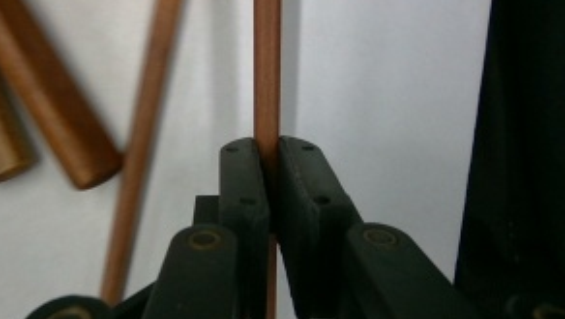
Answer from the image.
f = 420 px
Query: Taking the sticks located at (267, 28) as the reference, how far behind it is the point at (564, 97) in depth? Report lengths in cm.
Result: 8.7 cm
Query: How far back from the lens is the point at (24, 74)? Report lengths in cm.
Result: 10.2 cm
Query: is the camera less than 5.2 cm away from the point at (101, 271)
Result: nope
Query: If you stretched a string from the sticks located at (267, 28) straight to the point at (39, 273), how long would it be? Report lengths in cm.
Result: 10.1 cm
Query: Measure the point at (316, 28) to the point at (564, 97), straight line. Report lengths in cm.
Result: 11.2 cm
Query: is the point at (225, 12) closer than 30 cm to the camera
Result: yep
